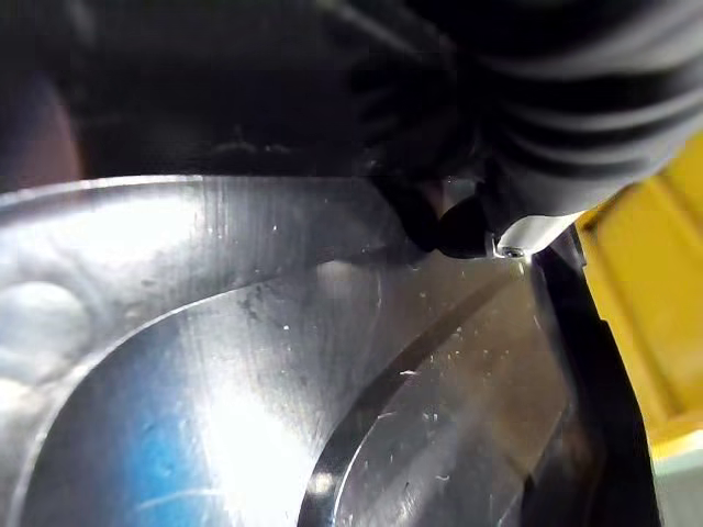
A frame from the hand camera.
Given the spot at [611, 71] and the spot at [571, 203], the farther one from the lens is the spot at [571, 203].
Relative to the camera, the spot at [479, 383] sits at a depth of one hundred twenty-four millimetres.
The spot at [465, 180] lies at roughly ninety-five millimetres from the camera.
